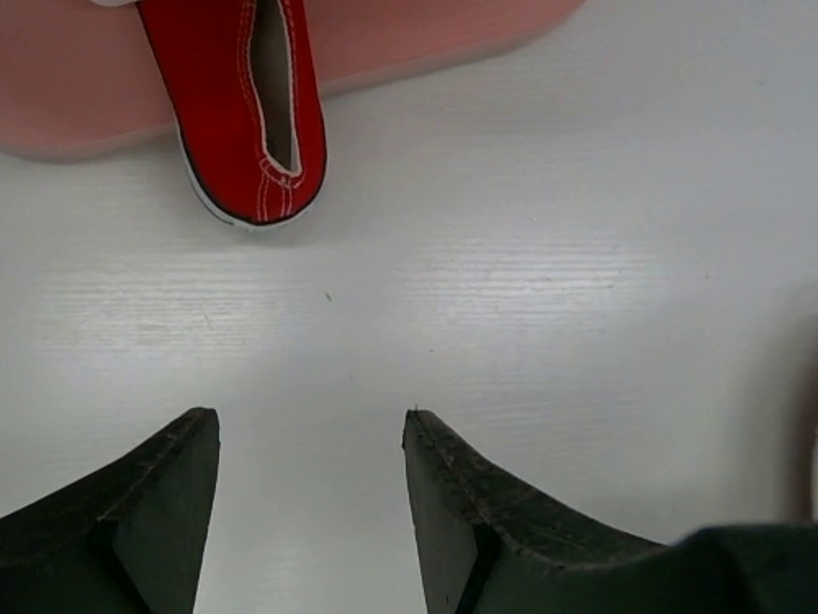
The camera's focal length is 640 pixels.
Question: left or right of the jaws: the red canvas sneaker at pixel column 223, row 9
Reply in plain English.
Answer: The answer is left.

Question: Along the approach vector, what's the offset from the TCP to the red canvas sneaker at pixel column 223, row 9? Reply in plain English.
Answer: Close to 19.3 cm.

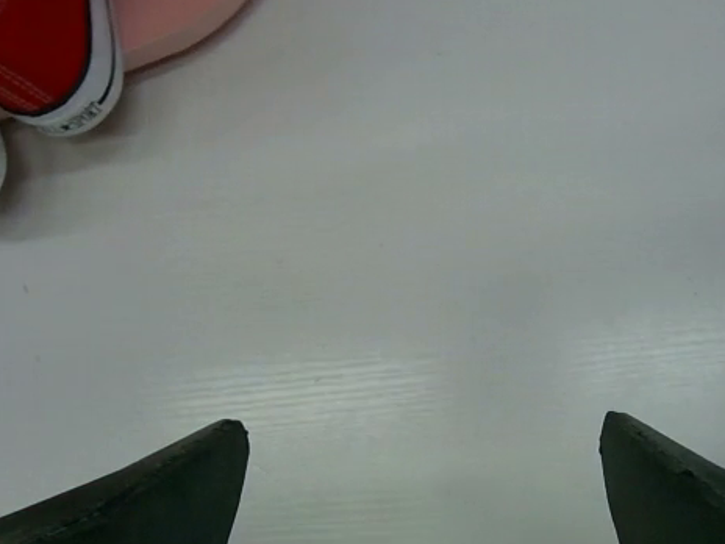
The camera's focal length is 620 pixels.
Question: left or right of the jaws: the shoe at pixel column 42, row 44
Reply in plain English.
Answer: The answer is left.

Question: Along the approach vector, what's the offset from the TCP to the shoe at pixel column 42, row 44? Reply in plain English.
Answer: Close to 21.9 cm.

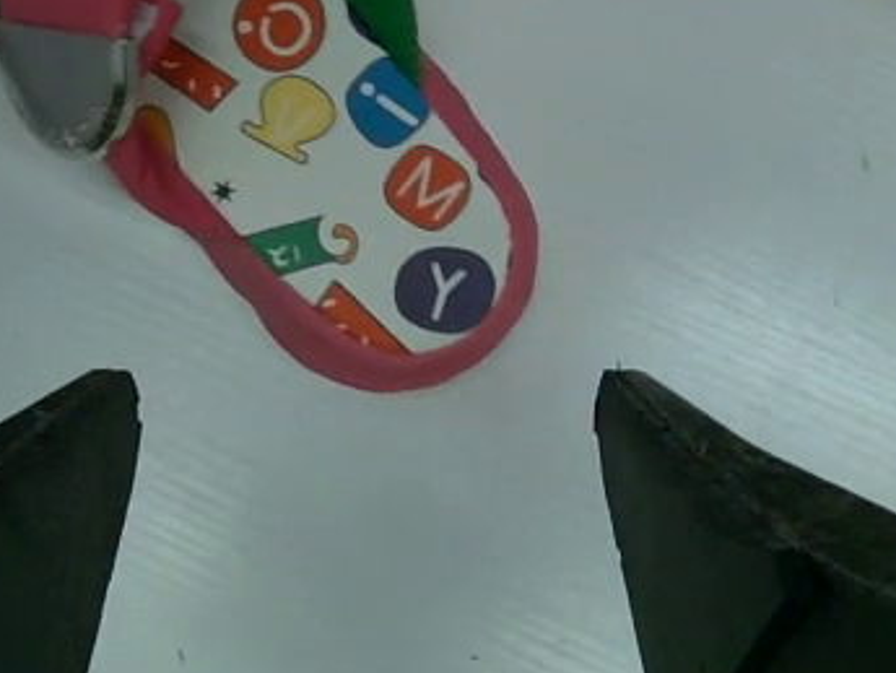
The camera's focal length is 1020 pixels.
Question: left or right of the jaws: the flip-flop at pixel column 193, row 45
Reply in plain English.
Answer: The answer is left.

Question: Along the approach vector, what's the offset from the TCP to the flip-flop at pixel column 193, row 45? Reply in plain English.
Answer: Close to 14.5 cm.

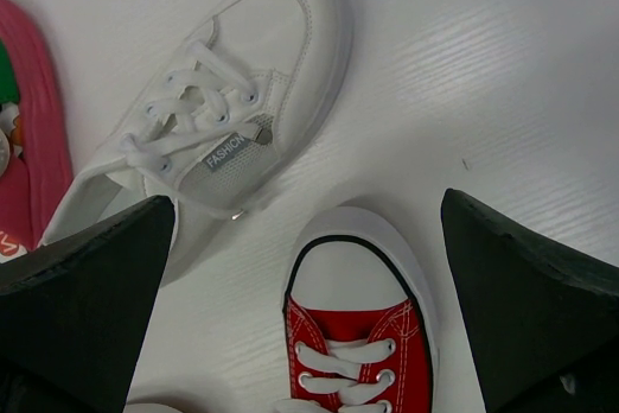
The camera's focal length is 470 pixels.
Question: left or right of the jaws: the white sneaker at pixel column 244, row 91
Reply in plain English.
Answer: The answer is left.

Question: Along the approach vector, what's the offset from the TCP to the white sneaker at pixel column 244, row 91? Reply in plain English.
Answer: Close to 10.0 cm.

